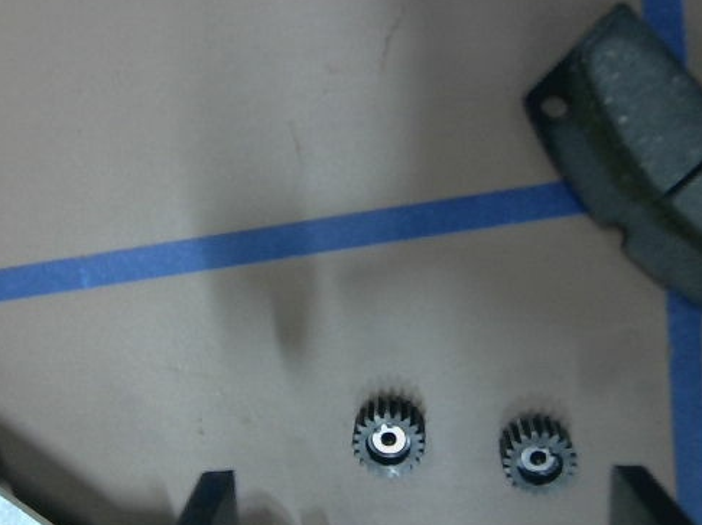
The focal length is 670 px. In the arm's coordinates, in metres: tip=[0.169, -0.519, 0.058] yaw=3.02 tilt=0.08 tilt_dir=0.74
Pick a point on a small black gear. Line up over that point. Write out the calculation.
Small black gear: pixel (387, 440)
Spot straight below the gripper: (417, 415)
Gap right in the picture ≈ -0.010 m
Gap up in the picture ≈ -0.009 m
Picture right, in the arm's axes = (cos(yaw), sin(yaw)) = (cos(3.02), sin(3.02)) = (-0.993, 0.121)
Picture up, in the arm's axes = (-sin(yaw), cos(yaw)) = (-0.121, -0.993)
Move = gap right · picture right + gap up · picture up = -0.010 · (-0.993, 0.121) + (-0.009) · (-0.121, -0.993) = (0.011, 0.008) m
Goal = tip + move = (0.169, -0.519) + (0.011, 0.008) = (0.180, -0.511) m
Distance to move = √(0.011² + 0.008²) = 0.014 m
Already lined up (within 0.02 m)? 0.014 < 0.02, so yes
